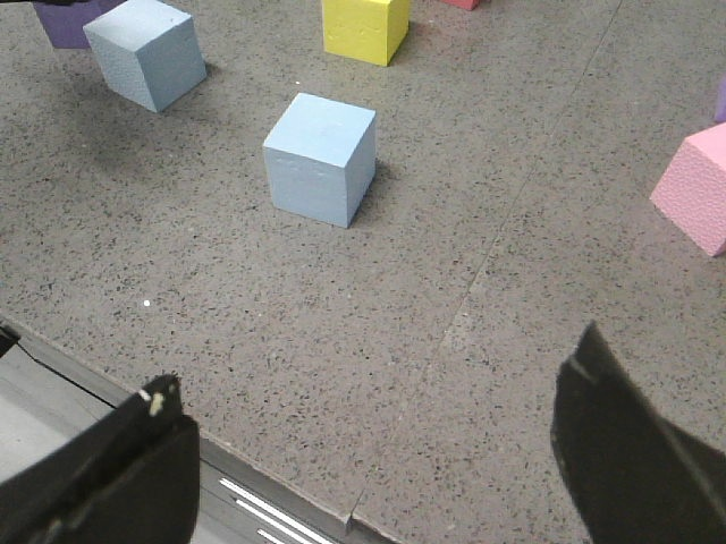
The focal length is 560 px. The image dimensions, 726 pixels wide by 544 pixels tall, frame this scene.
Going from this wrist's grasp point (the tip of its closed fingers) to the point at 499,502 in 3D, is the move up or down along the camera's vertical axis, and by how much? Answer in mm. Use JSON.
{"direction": "down", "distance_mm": 93}

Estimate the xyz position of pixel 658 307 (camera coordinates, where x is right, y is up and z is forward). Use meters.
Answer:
(0.190, -0.031, 0.358)

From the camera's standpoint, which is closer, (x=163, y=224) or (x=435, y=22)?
(x=163, y=224)

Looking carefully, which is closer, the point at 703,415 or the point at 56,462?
the point at 56,462

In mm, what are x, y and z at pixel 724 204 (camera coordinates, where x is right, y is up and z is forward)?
(232, 34, 358)

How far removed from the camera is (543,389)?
1.068ft

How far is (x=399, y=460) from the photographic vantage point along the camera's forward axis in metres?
0.301

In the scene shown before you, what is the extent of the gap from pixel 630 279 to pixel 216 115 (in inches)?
13.50

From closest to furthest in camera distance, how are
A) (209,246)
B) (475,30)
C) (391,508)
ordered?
(391,508)
(209,246)
(475,30)

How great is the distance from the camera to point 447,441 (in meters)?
0.307

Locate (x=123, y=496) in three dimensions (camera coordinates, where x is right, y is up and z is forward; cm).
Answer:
(-3.7, -3.7, 8.8)

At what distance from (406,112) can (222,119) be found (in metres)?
0.154

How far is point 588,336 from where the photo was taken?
0.131 metres

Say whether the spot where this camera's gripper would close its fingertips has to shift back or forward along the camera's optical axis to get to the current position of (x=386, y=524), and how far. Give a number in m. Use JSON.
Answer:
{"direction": "forward", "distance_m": 0.166}

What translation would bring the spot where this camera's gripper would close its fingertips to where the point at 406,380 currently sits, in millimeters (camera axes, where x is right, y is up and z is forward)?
(25, -40, 212)

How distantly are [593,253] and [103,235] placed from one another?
0.340 metres

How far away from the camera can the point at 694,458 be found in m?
0.078

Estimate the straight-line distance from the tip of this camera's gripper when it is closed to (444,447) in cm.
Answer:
20.7

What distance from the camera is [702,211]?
0.374m

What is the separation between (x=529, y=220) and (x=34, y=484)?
370mm

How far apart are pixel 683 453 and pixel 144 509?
0.084 meters

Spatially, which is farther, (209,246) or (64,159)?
(64,159)

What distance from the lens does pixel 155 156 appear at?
1.447 ft

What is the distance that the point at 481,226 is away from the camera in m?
0.398

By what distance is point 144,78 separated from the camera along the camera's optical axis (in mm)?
444

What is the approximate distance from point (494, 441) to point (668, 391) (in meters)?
0.109

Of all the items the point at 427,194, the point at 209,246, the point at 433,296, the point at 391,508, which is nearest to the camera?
the point at 391,508
